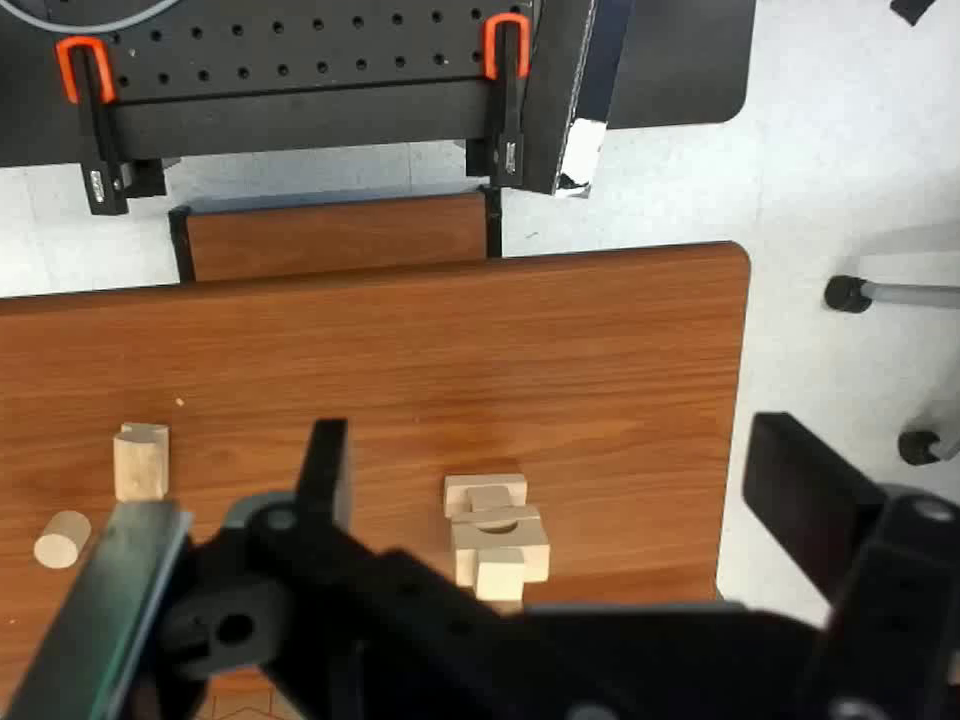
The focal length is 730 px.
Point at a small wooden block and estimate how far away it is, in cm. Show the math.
Position in the image: (141, 443)
Edges: (114, 462), (168, 462)
Apparent size = 168 - 114 = 54 px
Actual size ≈ 3.6 cm
Distance from the camera = focal length · actual size / apparent size = 730 · 3.6 / 54 = 48.7 cm
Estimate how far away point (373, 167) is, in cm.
116.8
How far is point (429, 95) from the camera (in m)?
0.515
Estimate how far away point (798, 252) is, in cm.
131.3
